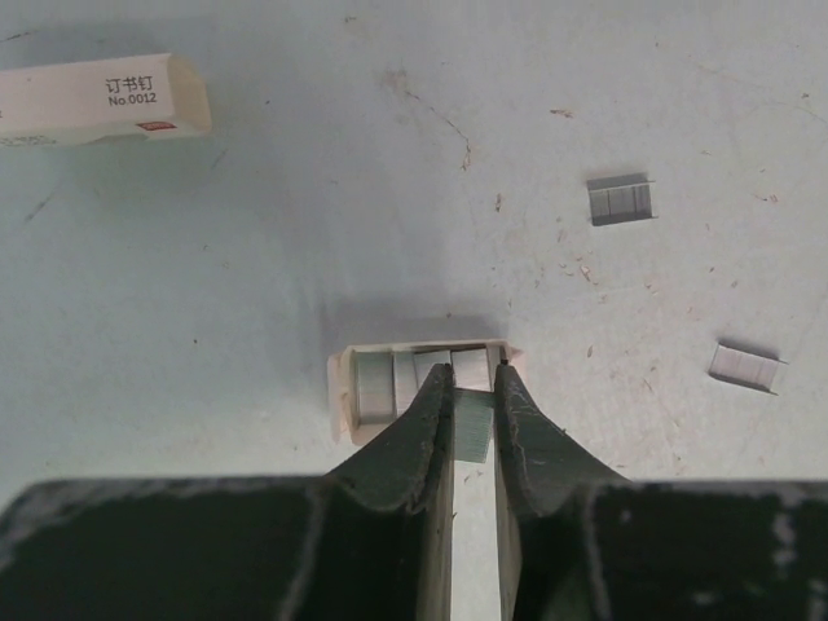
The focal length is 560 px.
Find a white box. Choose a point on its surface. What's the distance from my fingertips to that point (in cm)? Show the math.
Where the fingertips would meet: pixel (475, 379), depth ≈ 14.9 cm
White box: pixel (122, 97), depth ≈ 14.9 cm
Ahead = object depth − fingertip depth = 14.9 − 14.9 = 0.0 cm
Right of the fingertips ≈ -9.6 cm
Down from the fingertips ≈ -7.6 cm
Total distance = √(ahead² + right² + down²) = √(0.0² + (-9.6)² + (-7.6)²) = 12.2 cm
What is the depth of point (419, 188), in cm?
18.9
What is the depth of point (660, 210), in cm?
19.8
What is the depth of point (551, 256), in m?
0.196
